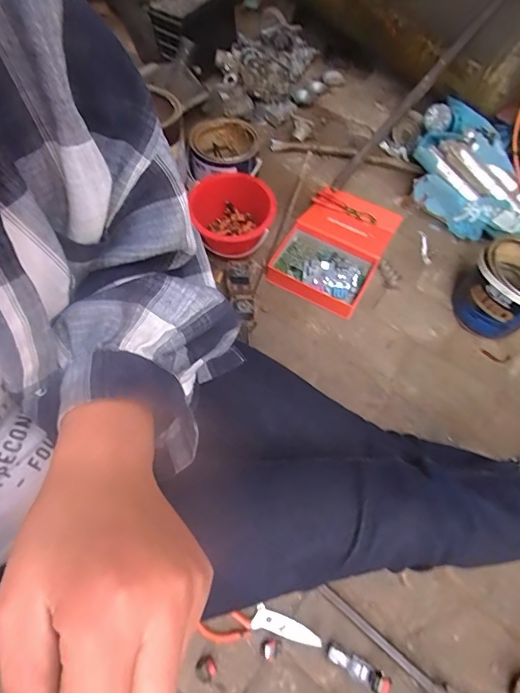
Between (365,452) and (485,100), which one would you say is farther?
(485,100)

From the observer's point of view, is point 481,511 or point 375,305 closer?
point 481,511

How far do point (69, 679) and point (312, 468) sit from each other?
1.195ft

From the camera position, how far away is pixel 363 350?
881 mm

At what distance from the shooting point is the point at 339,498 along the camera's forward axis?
1.517ft

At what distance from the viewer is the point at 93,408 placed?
233 millimetres

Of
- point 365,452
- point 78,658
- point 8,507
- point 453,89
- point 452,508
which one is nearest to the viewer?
point 78,658

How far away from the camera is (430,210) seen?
101.9 cm

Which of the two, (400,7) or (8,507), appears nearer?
(8,507)

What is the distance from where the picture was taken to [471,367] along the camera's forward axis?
83.9 cm

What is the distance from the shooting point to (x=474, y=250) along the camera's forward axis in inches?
38.10

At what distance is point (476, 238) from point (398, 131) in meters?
0.41

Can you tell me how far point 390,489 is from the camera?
470 mm

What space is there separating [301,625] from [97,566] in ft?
2.02

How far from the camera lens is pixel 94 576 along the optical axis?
161 millimetres

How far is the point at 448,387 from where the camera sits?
82.8 cm

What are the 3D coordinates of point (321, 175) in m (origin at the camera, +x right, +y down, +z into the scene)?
(0.161, -0.447, 1.086)

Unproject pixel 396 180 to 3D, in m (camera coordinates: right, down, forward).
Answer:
(0.357, -0.434, 1.080)

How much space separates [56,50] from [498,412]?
0.86 m

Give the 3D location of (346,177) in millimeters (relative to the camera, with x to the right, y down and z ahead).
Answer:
(200, -391, 955)

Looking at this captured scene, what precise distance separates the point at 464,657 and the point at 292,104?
126.8 cm

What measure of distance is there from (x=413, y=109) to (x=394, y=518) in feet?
3.47

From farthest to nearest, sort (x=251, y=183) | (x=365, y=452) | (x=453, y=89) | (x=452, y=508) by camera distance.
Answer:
(x=453, y=89)
(x=251, y=183)
(x=365, y=452)
(x=452, y=508)
